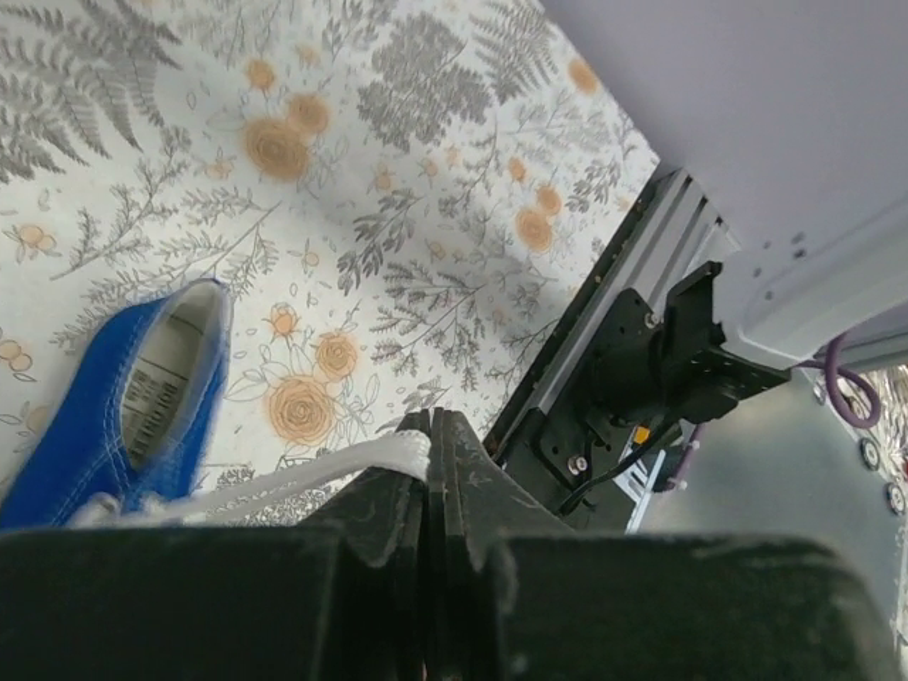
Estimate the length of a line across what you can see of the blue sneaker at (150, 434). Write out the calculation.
Physical span: about 6.1 cm
Opposite edges: (69, 388), (197, 461)
Span in the image = sqrt((197 - 69)^2 + (461 - 388)^2) = 147 px
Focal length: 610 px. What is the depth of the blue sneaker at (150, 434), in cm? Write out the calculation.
Distance from the camera = focal length * physical span / span in the image = 610 * 6.1 / 147 = 25.3 cm
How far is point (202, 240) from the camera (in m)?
0.353
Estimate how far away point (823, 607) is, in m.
0.031
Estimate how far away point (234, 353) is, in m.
0.345
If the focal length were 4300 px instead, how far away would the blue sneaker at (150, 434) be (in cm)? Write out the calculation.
Distance from the camera = focal length * physical span / span in the image = 4300 * 6.1 / 147 = 178.4 cm
